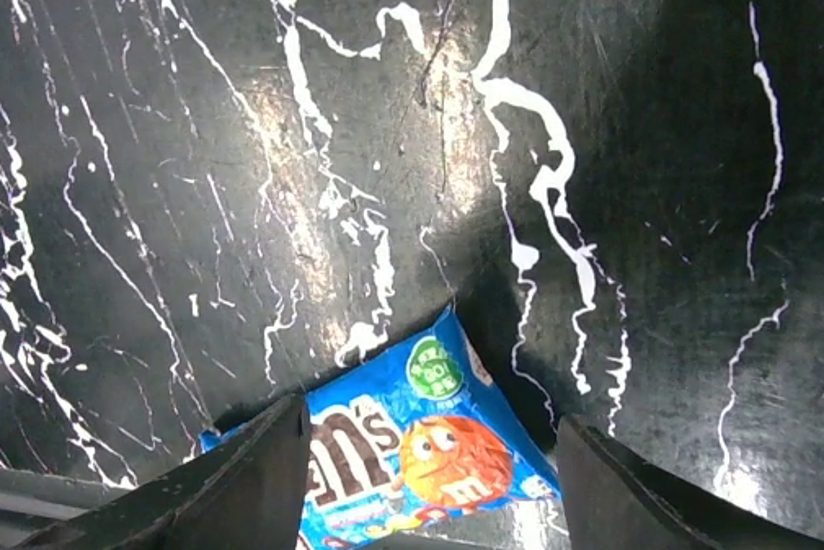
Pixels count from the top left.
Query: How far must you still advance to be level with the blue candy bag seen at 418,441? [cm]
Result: 0.9 centimetres
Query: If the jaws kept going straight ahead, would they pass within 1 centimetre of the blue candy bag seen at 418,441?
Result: no
